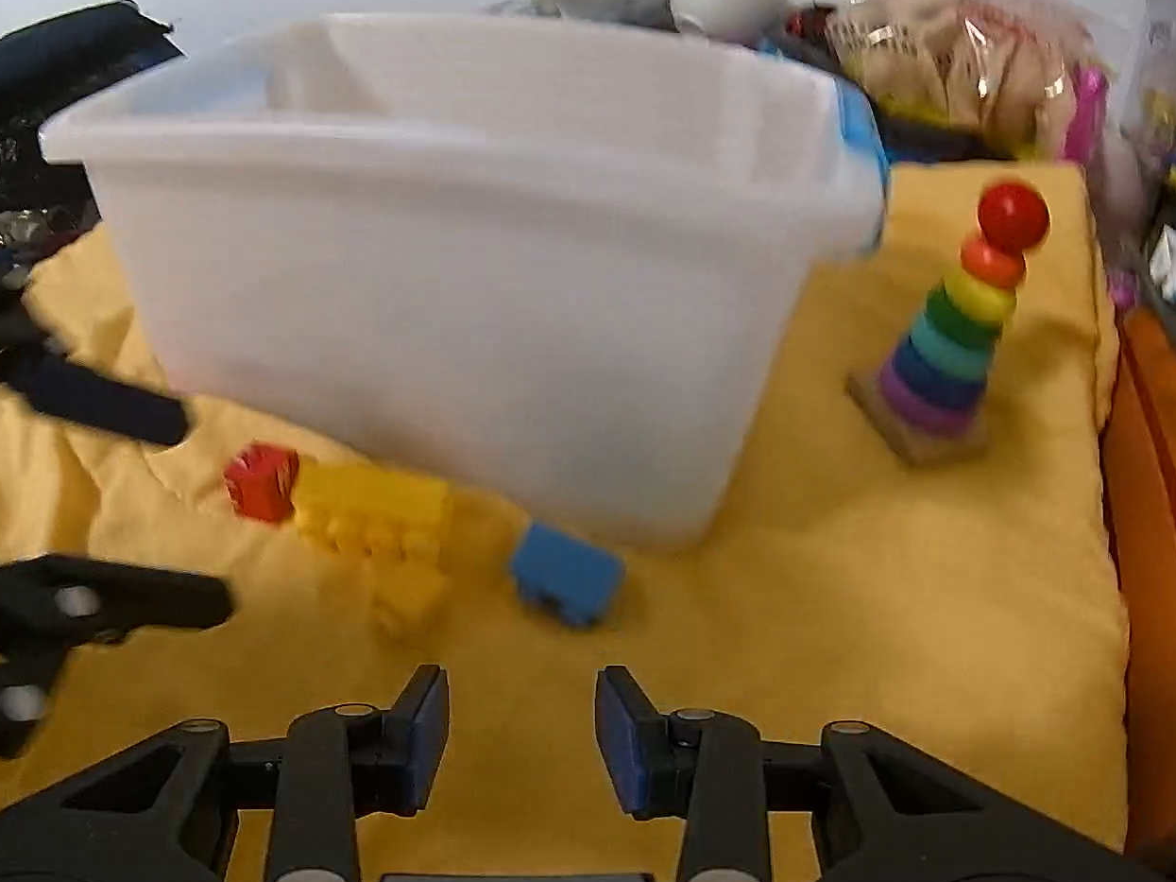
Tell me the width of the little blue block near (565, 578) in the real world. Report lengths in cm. 3.1 cm
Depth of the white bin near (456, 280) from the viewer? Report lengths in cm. 17.3 cm
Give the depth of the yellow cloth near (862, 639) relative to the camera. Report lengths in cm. 19.8 cm
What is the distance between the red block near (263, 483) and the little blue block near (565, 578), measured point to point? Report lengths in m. 0.101 m
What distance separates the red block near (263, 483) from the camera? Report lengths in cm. 21.6 cm
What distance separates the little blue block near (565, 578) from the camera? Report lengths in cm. 19.7 cm
